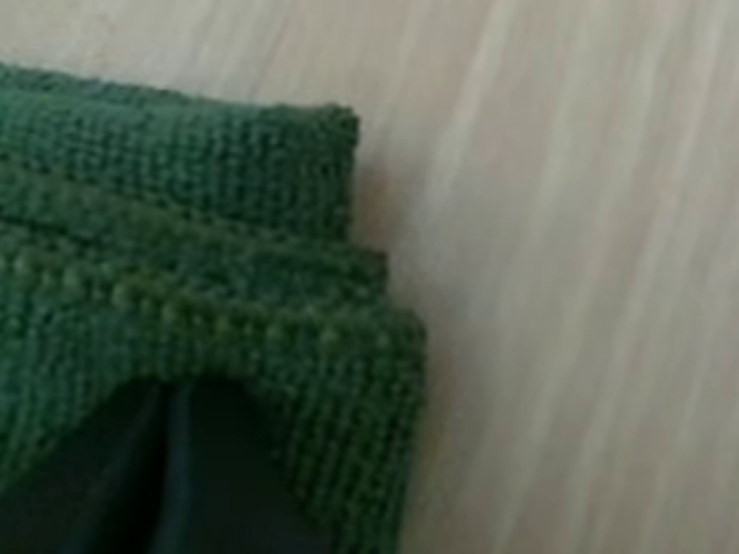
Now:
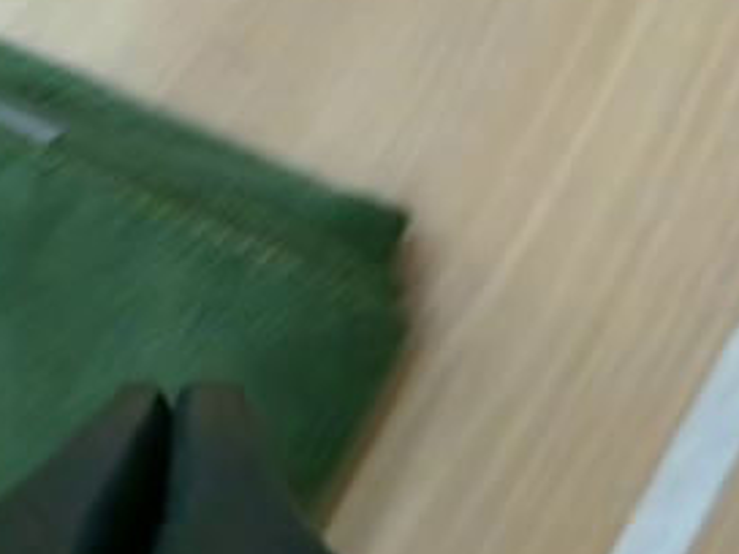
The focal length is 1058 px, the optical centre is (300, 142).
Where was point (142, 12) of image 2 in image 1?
out of view
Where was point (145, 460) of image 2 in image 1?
on the gripper
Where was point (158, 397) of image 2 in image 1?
on the gripper
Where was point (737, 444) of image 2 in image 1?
out of view
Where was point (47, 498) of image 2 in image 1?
on the gripper
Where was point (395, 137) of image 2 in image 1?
out of view
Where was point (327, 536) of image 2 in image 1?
out of view
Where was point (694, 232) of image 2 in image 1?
out of view
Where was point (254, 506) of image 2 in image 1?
on the gripper
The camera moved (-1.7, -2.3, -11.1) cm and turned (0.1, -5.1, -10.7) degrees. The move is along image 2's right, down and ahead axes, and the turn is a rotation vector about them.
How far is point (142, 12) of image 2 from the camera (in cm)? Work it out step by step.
In image 1: out of view, so can't triangulate
Depth ≈ 30.7 cm
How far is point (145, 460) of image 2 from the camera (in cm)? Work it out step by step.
In image 1: it moves with the camera, so can't triangulate
Depth ≈ 9.4 cm
